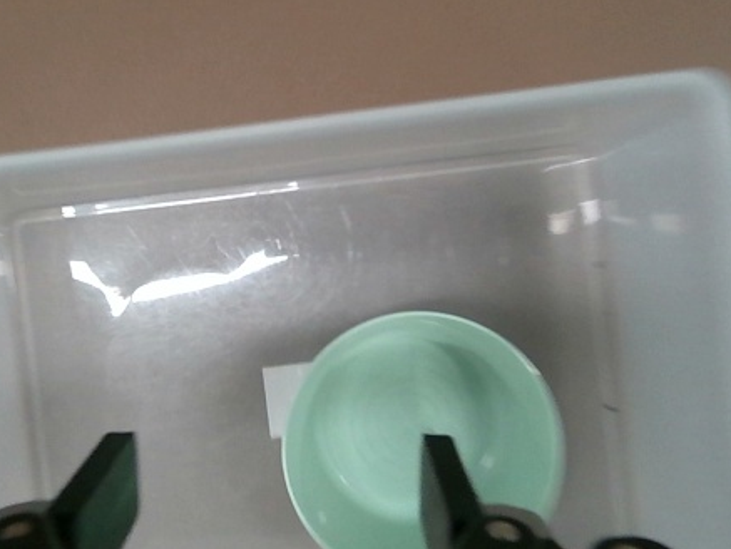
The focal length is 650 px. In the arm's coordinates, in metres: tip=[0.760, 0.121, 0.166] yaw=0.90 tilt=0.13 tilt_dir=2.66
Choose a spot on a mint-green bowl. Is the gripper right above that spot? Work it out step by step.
Mint-green bowl: at (407, 375)
Going straight down, the gripper lands at: (303, 391)
Gap right in the image ≈ 0.051 m
Gap up in the image ≈ 0.001 m
Image right, in the arm's axes = (cos(yaw), sin(yaw)) = (cos(0.90), sin(0.90)) = (0.622, 0.783)
Image up, in the arm's axes = (-sin(yaw), cos(yaw)) = (-0.783, 0.622)
Move = gap right × image right + gap up × image up = 0.051 × (0.622, 0.783) + 0.001 × (-0.783, 0.622) = (0.031, 0.041) m
Goal = tip + move = (0.760, 0.121) + (0.031, 0.041) = (0.791, 0.162) m
Distance to move = √(0.031² + 0.041²) = 0.051 m
Lined up (within 0.02 m)? 0.051 ≥ 0.02, so no
